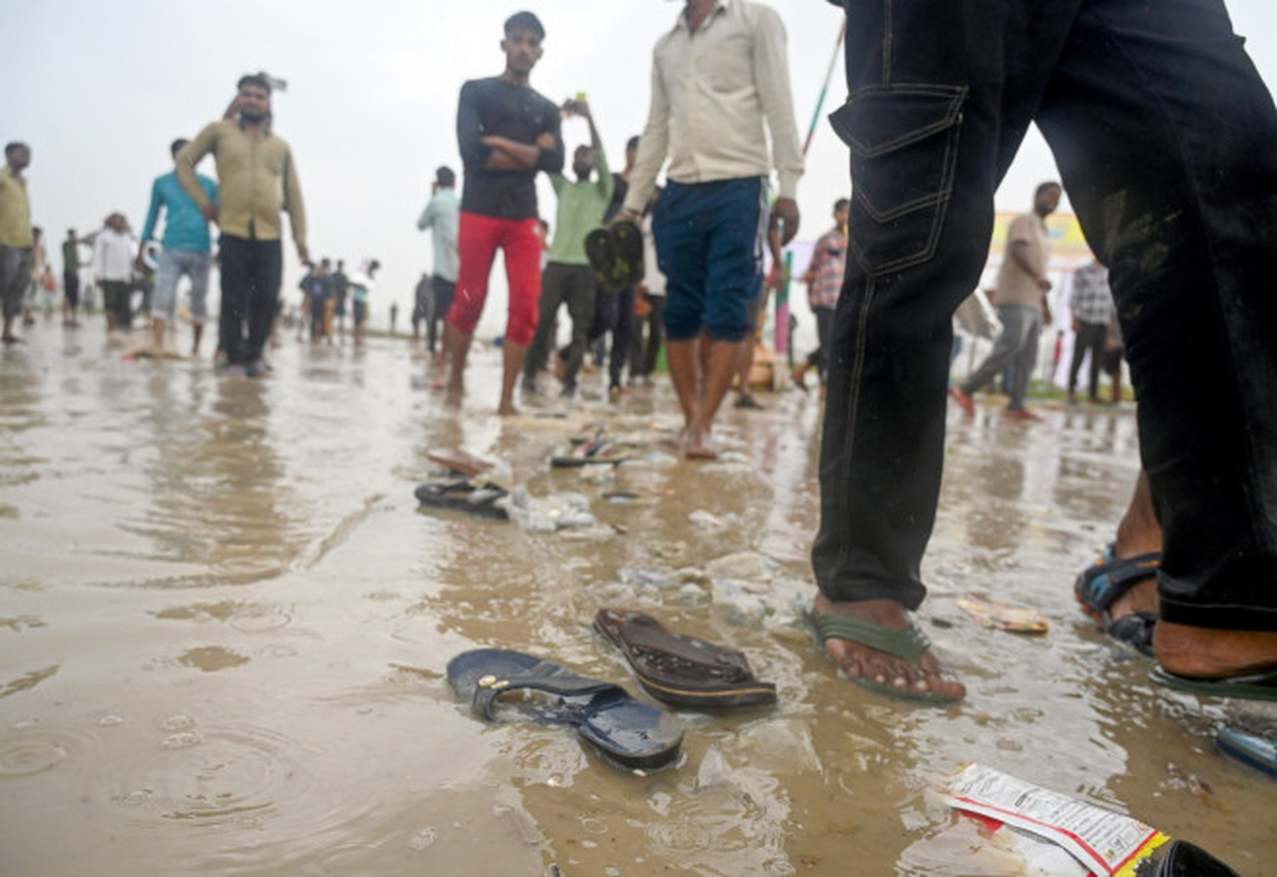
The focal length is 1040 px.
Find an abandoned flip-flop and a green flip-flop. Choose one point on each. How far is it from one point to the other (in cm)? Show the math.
Abandoned flip-flop: pixel (567, 705), depth ≈ 102.9 cm
Green flip-flop: pixel (880, 643), depth ≈ 119.2 cm
Offset across the image ≈ 34.7 cm
Depth offset = 119.2 - 102.9 = 16.3 cm
Straight-line distance = √(offset across the image² + depth offset²) = √(34.7² + 16.3²) = 38.3 cm
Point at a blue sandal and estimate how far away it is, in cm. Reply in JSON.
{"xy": [1113, 588], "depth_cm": 144.6}
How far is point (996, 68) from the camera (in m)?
1.132
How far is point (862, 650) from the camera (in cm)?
119.6
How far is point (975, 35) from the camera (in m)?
1.120
